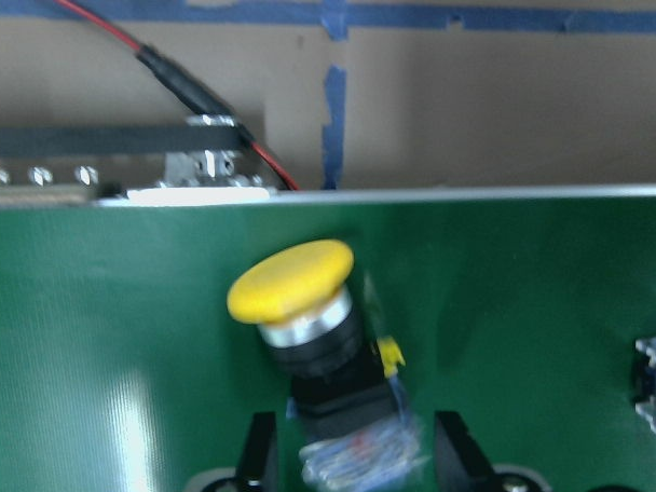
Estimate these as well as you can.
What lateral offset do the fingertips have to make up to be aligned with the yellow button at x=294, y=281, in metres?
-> 0.019 metres left.
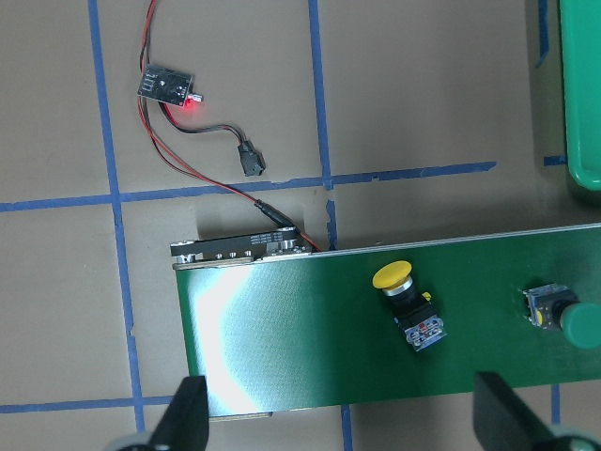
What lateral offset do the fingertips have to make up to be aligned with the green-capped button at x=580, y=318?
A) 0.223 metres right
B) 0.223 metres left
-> A
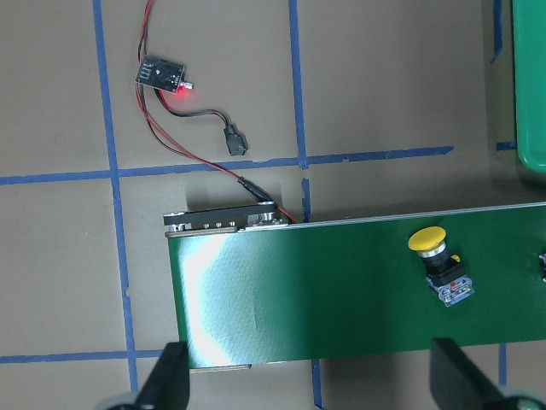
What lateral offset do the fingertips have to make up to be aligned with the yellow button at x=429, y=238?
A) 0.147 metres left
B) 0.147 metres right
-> B
